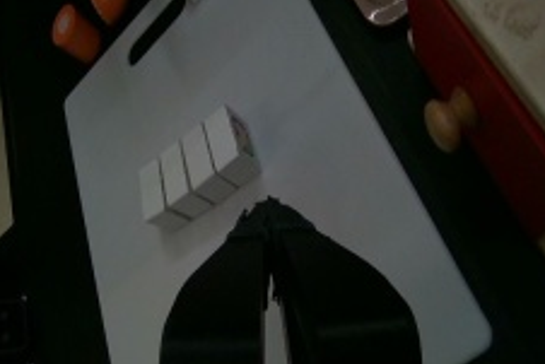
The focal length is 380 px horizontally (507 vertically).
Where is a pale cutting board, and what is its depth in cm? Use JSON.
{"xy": [256, 47], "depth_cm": 33.8}
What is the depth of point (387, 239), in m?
0.250
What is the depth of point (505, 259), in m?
0.216
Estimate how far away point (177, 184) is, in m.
0.299
